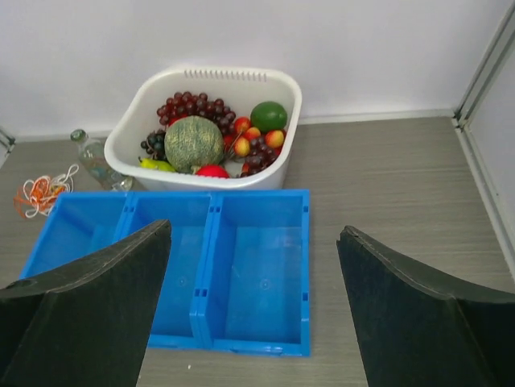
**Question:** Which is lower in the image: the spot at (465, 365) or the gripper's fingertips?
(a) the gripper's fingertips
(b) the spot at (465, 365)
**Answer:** (b)

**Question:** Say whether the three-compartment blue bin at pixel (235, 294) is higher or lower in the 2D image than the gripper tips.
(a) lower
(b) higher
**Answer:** (a)

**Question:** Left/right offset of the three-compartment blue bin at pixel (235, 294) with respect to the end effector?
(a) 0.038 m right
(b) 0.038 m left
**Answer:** (b)

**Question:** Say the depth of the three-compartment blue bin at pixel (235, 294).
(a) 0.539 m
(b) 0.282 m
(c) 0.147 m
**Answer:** (a)

